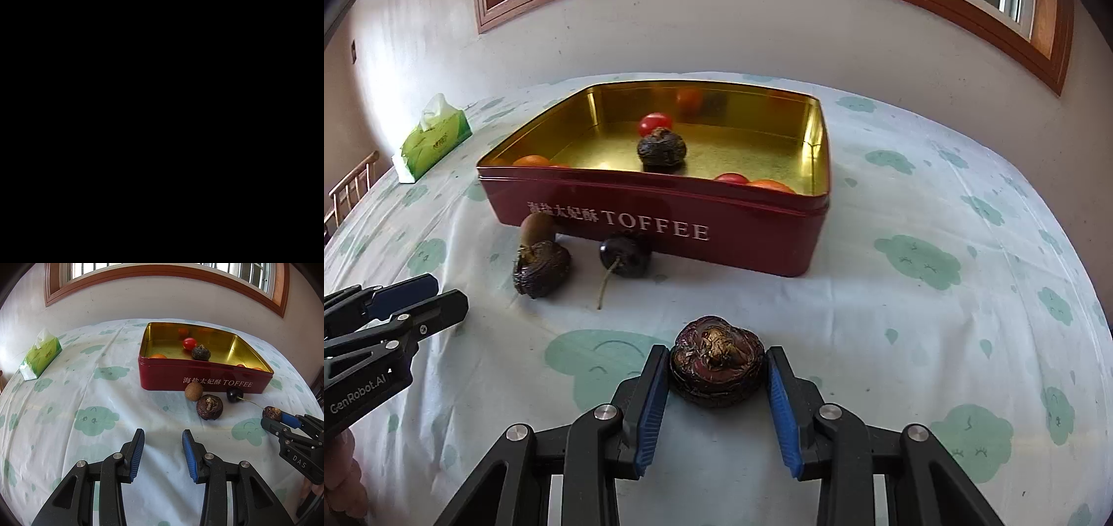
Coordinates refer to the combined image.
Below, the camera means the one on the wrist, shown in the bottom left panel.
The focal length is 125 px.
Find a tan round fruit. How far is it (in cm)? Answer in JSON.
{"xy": [194, 391], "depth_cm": 15.3}
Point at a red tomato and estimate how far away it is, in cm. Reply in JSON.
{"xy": [189, 343], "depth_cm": 24.5}
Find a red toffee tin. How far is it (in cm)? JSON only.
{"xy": [202, 377], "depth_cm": 16.1}
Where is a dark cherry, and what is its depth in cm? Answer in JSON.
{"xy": [234, 393], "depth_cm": 15.8}
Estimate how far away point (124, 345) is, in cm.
26.9
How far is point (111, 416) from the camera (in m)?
0.146
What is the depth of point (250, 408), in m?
0.165
